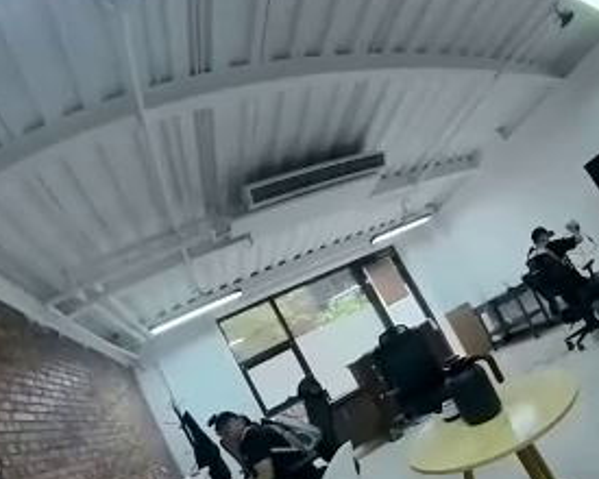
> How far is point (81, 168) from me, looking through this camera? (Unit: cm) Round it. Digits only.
211
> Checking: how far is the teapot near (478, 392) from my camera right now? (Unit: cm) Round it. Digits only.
80
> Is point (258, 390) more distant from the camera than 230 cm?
yes
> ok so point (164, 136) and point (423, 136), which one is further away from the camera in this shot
point (423, 136)
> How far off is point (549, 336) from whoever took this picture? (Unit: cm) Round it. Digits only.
368
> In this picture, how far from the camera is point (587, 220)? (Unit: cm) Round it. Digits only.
339
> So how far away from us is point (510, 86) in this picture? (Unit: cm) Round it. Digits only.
345
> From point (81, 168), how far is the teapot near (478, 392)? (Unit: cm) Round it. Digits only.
256
